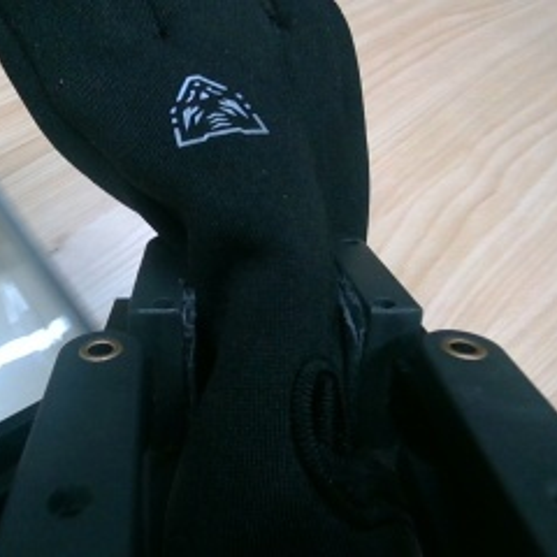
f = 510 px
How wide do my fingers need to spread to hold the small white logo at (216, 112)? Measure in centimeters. 1.5
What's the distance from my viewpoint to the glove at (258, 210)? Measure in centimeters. 9.1
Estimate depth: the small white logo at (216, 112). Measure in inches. 3.8
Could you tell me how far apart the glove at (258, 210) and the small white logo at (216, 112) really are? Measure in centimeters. 2.2
